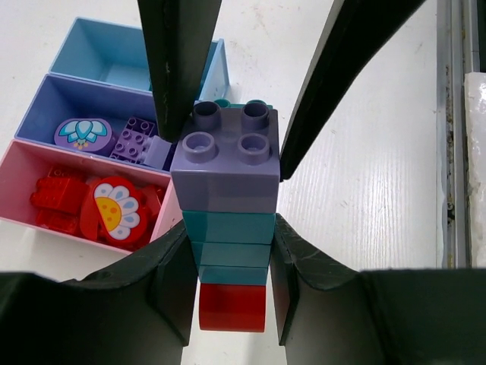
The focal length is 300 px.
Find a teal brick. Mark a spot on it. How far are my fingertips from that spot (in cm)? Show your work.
Where the fingertips would meet: at (233, 219), depth ≈ 14.9 cm
Teal brick: at (205, 226), depth ≈ 10.6 cm
Ahead = object depth - fingertip depth = 10.6 - 14.9 = -4.3 cm
Right of the fingertips ≈ -0.8 cm
Down from the fingertips ≈ -0.2 cm
Straight-line distance = √(ahead² + right² + down²) = √((-4.3)² + (-0.8)² + (-0.2)²) = 4.4 cm
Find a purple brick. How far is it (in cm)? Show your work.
Pixel: (225, 170)
Edges: (174, 156), (278, 158)
Apparent size = √((278 - 174)² + (158 - 156)²) = 104 px
Actual size ≈ 3.1 cm
Depth = focal length × actual size / apparent size = 300 × 3.1 / 104 = 8.9 cm
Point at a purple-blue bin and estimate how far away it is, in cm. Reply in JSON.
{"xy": [63, 98], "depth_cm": 32.0}
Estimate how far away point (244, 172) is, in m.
0.08
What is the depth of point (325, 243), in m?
0.31
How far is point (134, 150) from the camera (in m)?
0.32
